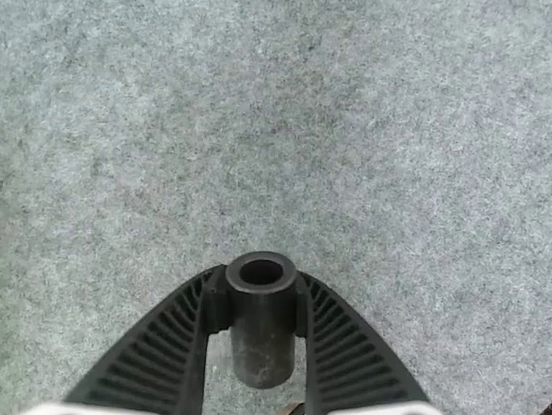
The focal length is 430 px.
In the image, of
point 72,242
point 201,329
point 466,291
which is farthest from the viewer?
point 72,242

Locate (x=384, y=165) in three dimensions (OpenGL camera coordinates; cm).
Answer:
(6.3, 2.4, -24.8)

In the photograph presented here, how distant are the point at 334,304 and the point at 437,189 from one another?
0.156 metres

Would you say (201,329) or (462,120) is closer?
(201,329)

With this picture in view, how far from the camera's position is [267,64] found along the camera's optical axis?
260mm

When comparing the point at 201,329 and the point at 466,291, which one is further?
the point at 466,291

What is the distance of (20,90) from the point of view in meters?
0.271

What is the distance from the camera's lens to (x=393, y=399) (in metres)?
0.081

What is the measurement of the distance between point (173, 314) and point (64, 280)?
0.580ft

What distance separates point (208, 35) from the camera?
0.265m

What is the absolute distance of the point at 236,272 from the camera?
0.407 ft

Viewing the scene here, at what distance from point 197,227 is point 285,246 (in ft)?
0.173

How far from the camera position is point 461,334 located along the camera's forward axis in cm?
23.3

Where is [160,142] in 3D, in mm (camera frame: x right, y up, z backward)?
(-69, 39, -260)

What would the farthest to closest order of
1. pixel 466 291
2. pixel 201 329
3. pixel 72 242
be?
pixel 72 242, pixel 466 291, pixel 201 329

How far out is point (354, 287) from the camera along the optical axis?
24.2 centimetres

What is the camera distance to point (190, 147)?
0.258 m

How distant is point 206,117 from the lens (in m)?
0.260

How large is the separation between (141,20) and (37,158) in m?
0.106

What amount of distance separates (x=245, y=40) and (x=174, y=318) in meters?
0.202

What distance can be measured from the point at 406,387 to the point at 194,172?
19.6cm

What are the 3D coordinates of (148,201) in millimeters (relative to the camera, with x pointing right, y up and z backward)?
(-76, 3, -256)

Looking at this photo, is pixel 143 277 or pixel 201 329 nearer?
pixel 201 329
